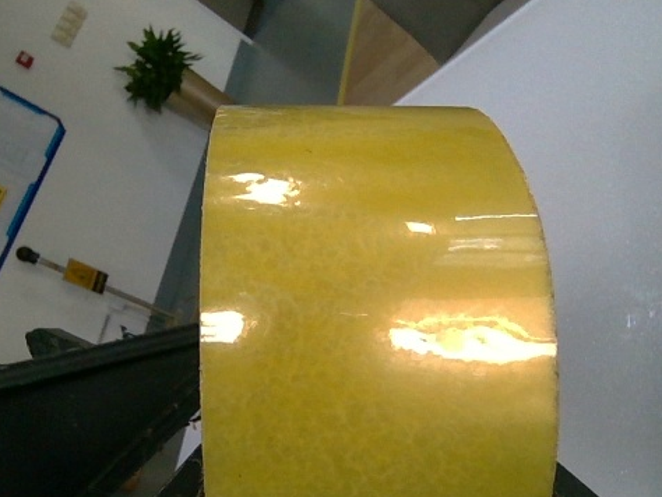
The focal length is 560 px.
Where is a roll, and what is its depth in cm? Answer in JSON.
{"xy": [372, 398], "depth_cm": 7.3}
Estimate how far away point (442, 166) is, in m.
0.084
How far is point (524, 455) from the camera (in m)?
0.074
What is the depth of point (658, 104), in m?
0.403
